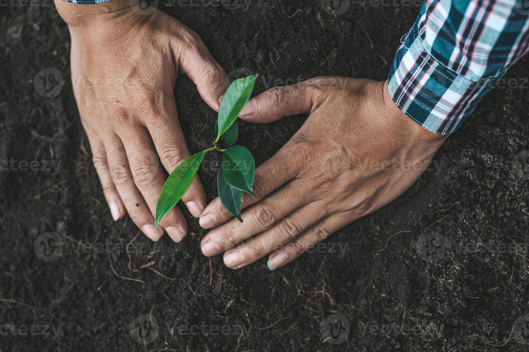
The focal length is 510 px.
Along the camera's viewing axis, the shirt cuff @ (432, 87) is 43.5 cm out.
